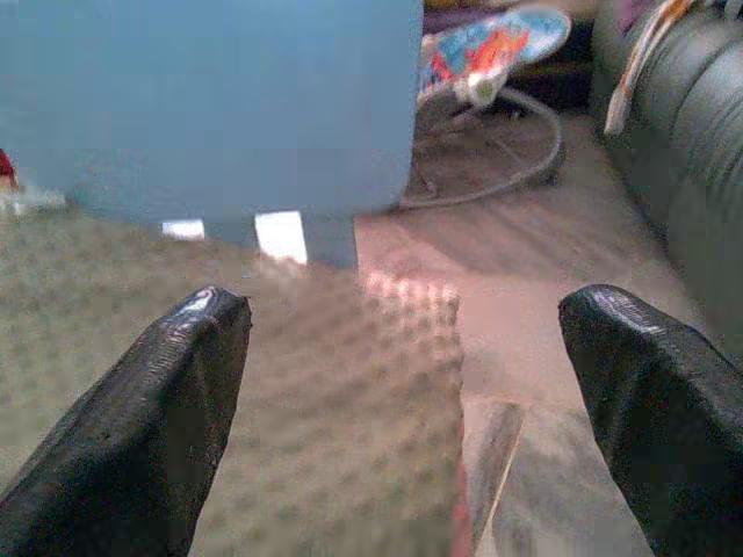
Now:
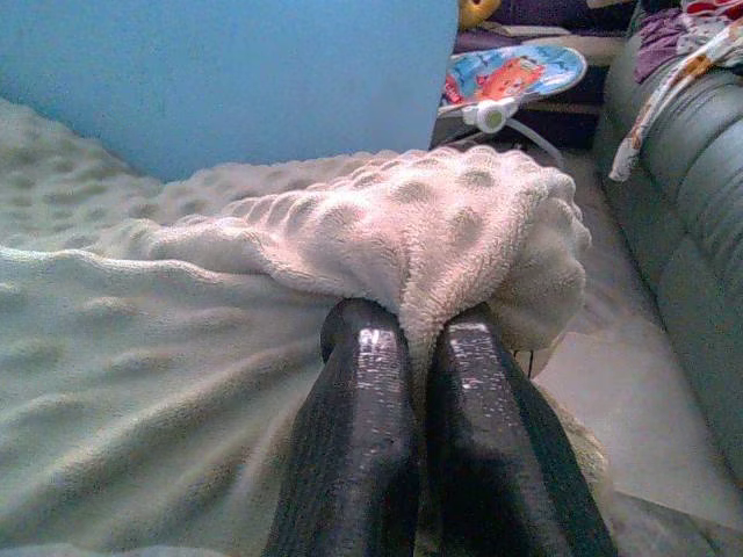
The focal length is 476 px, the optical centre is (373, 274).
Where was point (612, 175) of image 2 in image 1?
[607, 128]
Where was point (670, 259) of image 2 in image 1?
[673, 199]
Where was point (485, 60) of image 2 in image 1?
[471, 34]
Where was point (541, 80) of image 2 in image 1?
[528, 46]
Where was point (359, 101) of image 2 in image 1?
[356, 89]
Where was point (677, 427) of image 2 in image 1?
hidden
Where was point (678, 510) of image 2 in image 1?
hidden
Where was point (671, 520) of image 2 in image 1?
hidden
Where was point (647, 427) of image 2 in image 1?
hidden
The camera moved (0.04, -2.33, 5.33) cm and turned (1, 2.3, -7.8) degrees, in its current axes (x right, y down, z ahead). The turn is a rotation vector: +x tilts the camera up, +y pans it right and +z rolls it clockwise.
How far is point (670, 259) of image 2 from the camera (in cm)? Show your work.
In image 1: (673, 199)
Lens distortion: small
Without the rotation = (673, 199) rotated by (-1, -2.3, 7.8) degrees = (653, 248)
Parallax in x = 653 - 670 = -17 px
Pixels from centre = 653 - 373 = 280 px
Depth = (focal length * move right - pixels from centre * move ahead) / parallax = (476 * 0.04 - 280 * 5.33) / (-17) = (19.04 - 1492.4) / (-17) = -1473.36 / (-17) = 86.7 cm
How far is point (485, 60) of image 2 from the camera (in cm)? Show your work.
In image 1: (471, 34)
Lens distortion: small
Without the rotation = (471, 34) rotated by (-1, -2.3, 7.8) degrees = (481, 60)
Parallax in x = 481 - 485 = -4 px, too small to triangulate
Estimated depth ~ 134.0 cm
